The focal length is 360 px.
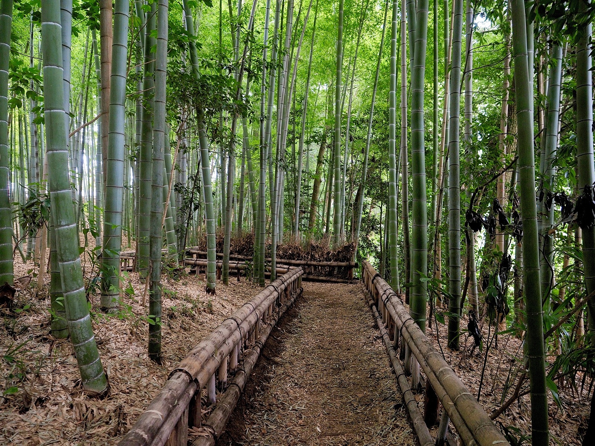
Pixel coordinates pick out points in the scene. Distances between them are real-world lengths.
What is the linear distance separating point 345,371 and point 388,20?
26.5 feet

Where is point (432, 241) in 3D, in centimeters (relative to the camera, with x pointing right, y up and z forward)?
(166, -23, 442)

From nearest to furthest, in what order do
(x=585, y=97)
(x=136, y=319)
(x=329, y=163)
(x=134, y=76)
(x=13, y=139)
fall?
(x=585, y=97)
(x=136, y=319)
(x=134, y=76)
(x=13, y=139)
(x=329, y=163)

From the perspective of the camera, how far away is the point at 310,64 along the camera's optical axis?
7.12 m

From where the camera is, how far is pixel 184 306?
3289mm

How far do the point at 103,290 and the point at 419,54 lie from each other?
8.94 feet

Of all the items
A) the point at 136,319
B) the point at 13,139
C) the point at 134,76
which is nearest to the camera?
the point at 136,319

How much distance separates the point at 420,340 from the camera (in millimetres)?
2070

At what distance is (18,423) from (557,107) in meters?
3.04

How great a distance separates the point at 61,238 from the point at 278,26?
4.48 metres

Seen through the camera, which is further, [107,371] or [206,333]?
[206,333]

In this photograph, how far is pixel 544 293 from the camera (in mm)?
1815

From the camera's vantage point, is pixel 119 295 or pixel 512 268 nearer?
pixel 119 295

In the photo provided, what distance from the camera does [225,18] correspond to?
468 cm

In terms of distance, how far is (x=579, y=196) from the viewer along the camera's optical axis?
1.36m

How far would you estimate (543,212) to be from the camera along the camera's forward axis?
204 cm

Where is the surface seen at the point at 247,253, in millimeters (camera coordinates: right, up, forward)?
(-1042, -644, 7531)

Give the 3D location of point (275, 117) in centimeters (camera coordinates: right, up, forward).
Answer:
(-50, 236, 799)

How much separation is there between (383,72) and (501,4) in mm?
5542

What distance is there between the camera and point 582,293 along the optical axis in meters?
1.86

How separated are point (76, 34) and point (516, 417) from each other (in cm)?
400

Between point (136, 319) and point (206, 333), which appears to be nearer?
point (136, 319)

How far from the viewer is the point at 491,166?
9.52ft
